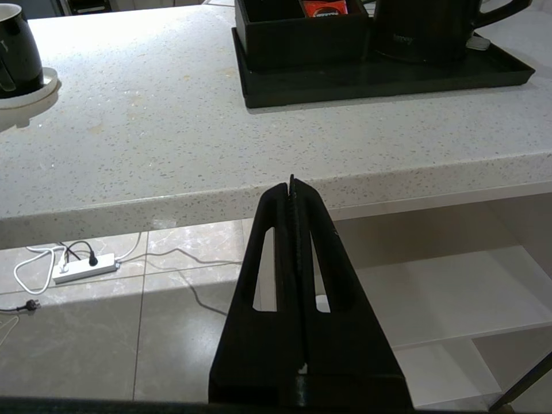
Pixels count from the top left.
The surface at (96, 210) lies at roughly 0.312 meters from the camera.
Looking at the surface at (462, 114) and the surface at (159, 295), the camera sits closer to the surface at (462, 114).
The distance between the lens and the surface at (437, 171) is 0.354 meters.
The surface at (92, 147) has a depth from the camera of 0.378 meters.
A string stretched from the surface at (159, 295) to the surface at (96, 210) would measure 1.045 meters.
